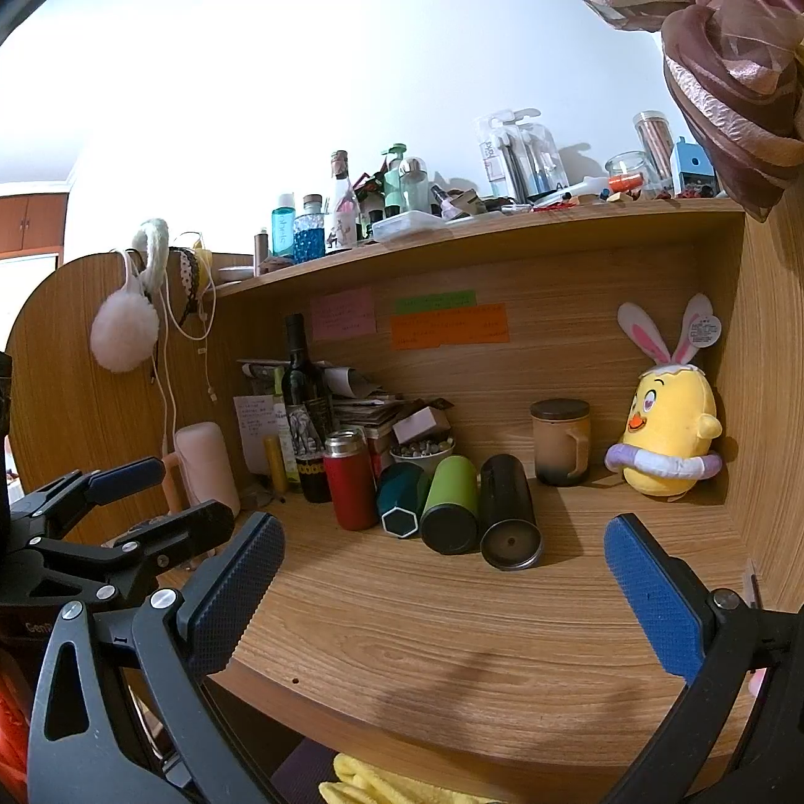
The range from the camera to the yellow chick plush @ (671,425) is 40.4 cm.
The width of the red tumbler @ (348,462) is 5.9 cm.
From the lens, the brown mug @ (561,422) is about 51.5 cm away.
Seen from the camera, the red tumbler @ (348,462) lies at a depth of 46.6 cm.
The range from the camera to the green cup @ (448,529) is 40.7 cm.
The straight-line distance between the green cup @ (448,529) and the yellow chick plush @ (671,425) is 29.4 cm.
